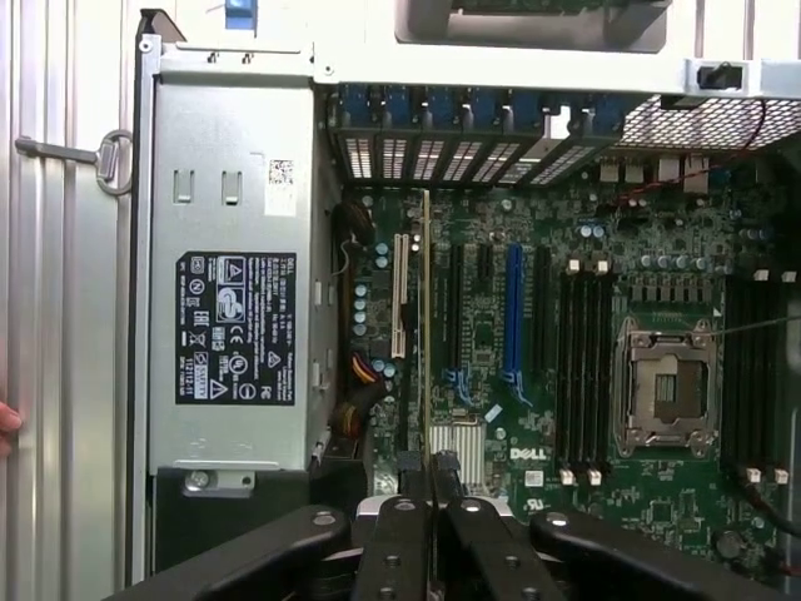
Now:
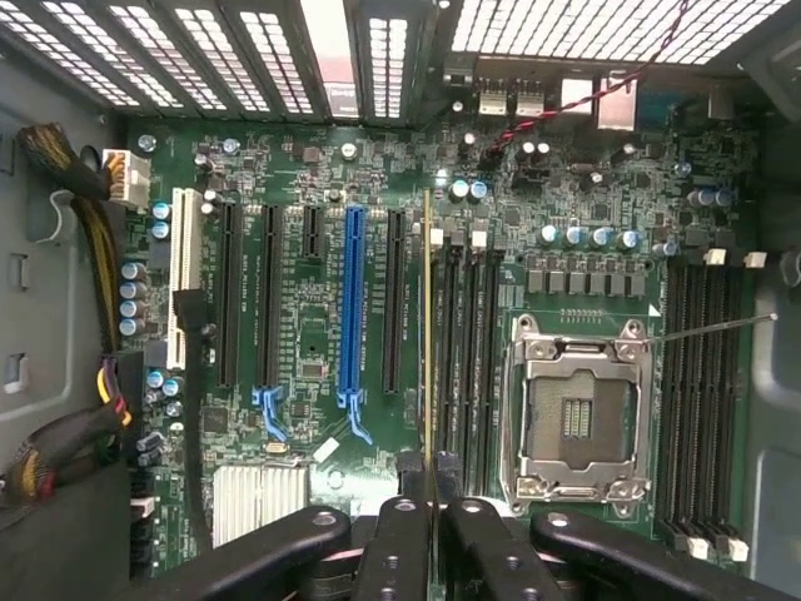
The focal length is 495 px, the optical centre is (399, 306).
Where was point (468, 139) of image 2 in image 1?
[592, 198]
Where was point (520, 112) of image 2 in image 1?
[627, 179]
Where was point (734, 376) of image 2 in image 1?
[773, 357]
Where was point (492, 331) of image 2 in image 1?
[607, 328]
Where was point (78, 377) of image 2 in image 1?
[335, 364]
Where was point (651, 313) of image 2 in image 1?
[715, 314]
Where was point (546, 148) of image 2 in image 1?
[644, 203]
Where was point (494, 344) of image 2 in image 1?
[609, 338]
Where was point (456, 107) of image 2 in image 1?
[583, 175]
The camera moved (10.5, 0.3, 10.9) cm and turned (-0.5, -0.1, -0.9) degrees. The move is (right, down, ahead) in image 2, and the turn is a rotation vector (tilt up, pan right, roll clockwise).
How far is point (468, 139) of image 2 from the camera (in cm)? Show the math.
Match in image 1: (592, 198)
Lens distortion: small
With the camera's turn undone = (592, 198) rotated by (0.5, 0.1, 0.9) degrees = (595, 196)
Shift in x = 595 - 468 = 127 px
Pixels from centre = 595 - 399 = 196 px
Depth = (focal length * move right - pixels from centre * move ahead) / shift = (495 * 10.5 - 196 * 10.9) / 127 = (5197.5 - 2136.4) / 127 = 3061.1 / 127 = 24.1 cm
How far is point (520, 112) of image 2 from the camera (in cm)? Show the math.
Match in image 1: (627, 179)
Lens distortion: small
With the camera's turn undone = (627, 179) rotated by (0.5, 0.1, 0.9) degrees = (631, 178)
Shift in x = 631 - 520 = 111 px
Pixels from centre = 631 - 399 = 232 px
Depth = (focal length * move right - pixels from centre * move ahead) / shift = (495 * 10.5 - 232 * 10.9) / 111 = (5197.5 - 2528.8) / 111 = 2668.7 / 111 = 24.0 cm
